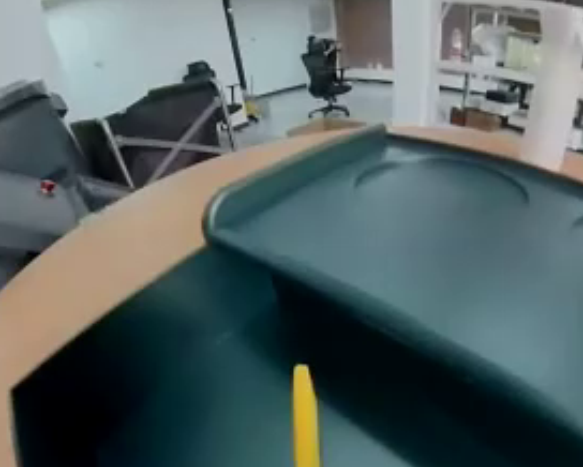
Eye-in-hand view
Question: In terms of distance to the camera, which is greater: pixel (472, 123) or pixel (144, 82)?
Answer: Pixel (144, 82).

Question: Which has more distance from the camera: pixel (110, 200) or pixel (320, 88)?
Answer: Pixel (320, 88).

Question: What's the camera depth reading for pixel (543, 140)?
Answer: About 1.1 ft.

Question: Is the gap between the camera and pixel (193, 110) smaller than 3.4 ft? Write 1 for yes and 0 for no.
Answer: 0

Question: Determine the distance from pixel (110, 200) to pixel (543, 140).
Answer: About 2.2 ft.

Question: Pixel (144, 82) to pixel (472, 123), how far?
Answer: About 12.7 ft.

